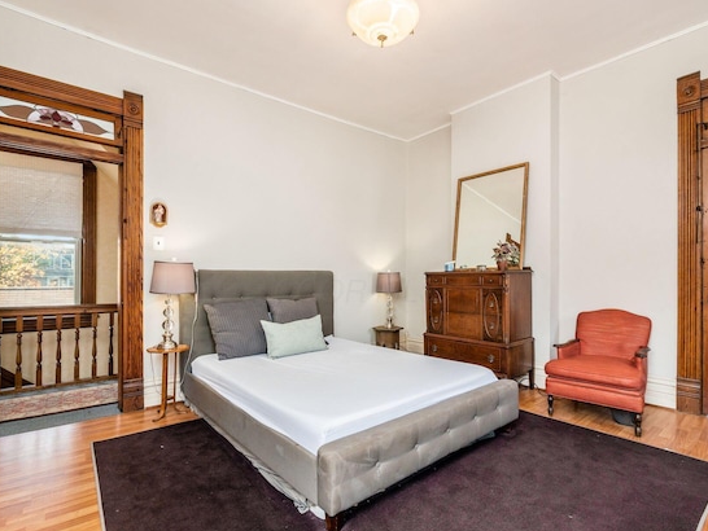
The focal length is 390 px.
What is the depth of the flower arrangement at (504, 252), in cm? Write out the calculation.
Edges: (491, 257), (520, 257)
Physical size ≈ 30.1 cm
Apparent size = 520 − 491 = 29 px
Distance = focal length × physical size / apparent size = 390 × 30.1 / 29 = 404.8 cm
